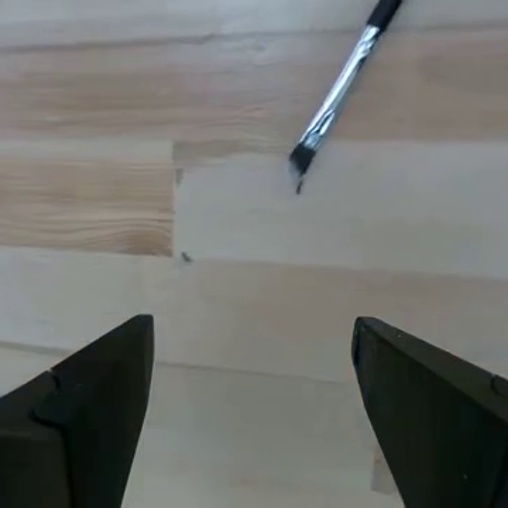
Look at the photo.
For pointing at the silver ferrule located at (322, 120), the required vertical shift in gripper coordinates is up.
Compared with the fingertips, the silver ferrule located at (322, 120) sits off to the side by 2.6 cm to the right.
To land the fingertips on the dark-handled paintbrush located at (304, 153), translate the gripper 2.1 cm to the right, 3.4 cm up and 6.5 cm forward.
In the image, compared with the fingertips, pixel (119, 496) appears lower.
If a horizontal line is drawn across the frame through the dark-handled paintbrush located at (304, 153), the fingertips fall below it.
